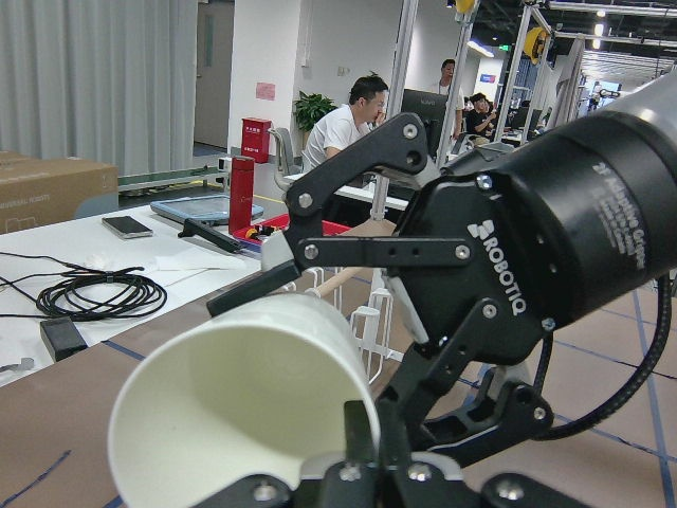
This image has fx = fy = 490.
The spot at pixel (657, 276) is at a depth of 19 cm.
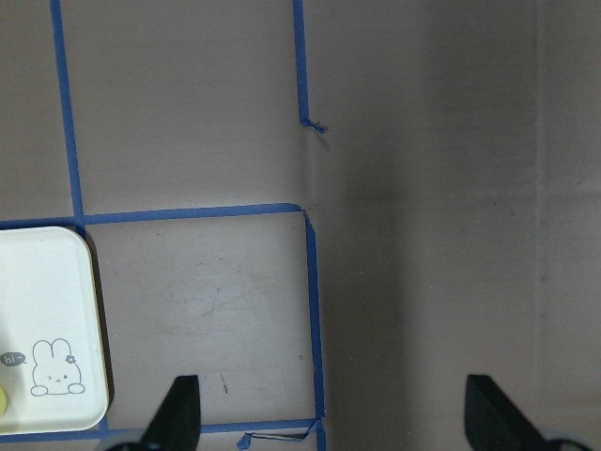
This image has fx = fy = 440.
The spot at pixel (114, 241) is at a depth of 46 cm.
